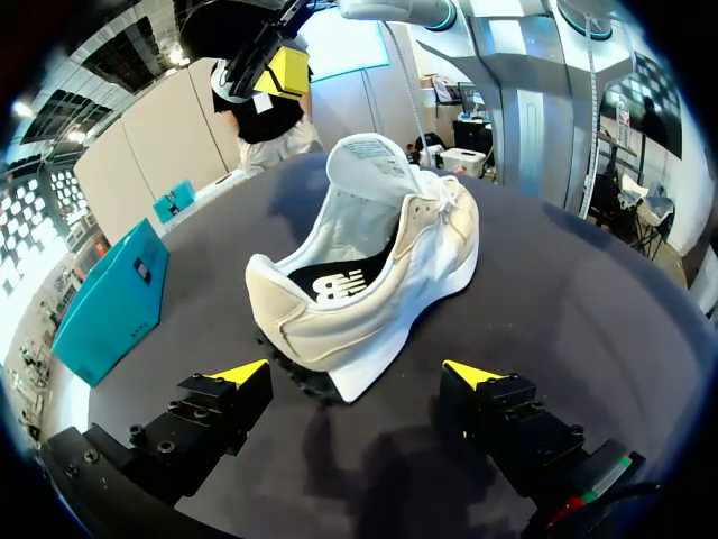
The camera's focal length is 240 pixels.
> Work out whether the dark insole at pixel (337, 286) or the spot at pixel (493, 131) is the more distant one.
spot at pixel (493, 131)
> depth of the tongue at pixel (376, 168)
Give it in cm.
17.1
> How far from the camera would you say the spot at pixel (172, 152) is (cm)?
141.3
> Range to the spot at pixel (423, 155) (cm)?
231.2
